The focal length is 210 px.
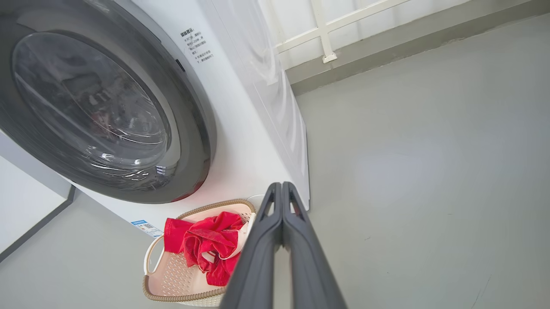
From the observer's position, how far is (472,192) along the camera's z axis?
1.610 ft

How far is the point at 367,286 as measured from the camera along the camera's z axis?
17.67 inches

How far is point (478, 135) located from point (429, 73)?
44.2 centimetres

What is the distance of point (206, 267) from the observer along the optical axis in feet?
1.854

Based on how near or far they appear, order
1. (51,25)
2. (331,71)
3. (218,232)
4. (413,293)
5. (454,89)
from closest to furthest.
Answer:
1. (51,25)
2. (413,293)
3. (218,232)
4. (454,89)
5. (331,71)

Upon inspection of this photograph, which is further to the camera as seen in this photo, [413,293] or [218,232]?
[218,232]

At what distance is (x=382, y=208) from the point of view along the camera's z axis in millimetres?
558

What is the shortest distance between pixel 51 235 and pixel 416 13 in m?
2.626

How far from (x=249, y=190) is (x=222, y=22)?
365 millimetres

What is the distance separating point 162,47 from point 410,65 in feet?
3.628

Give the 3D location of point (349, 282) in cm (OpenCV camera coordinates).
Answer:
(16.9, 25.0, 46.8)

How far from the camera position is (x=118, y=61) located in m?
0.322

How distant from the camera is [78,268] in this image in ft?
3.092

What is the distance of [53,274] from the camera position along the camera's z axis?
3.310 feet

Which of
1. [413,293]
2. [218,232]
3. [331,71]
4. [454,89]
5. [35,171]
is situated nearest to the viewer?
[413,293]

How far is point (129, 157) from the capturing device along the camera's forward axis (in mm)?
519

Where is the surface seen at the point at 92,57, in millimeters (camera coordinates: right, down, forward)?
(-306, -193, 342)

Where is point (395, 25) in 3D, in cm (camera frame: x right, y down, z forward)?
(70.0, -84.3, 117.9)

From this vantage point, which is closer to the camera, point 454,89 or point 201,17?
point 201,17

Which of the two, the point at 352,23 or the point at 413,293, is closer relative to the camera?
the point at 413,293

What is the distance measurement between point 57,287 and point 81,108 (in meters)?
0.996

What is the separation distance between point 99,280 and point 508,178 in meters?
1.373

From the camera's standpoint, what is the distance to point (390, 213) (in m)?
0.538
